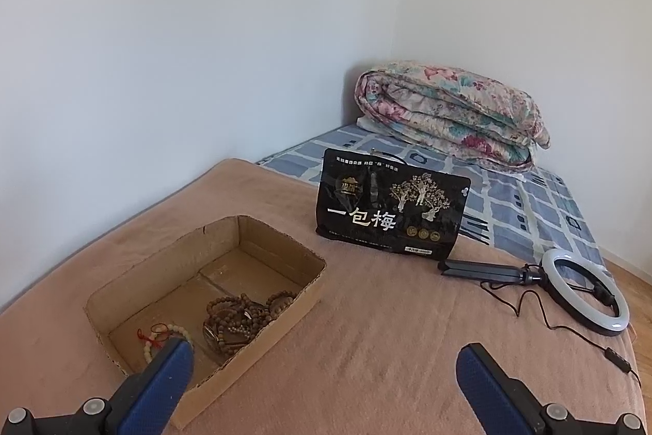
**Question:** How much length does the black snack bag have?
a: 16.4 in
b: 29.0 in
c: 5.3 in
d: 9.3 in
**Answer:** d: 9.3 in

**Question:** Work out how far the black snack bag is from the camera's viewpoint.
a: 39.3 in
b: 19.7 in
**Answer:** b: 19.7 in

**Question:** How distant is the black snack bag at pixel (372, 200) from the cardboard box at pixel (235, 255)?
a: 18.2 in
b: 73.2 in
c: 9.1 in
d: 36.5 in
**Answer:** c: 9.1 in

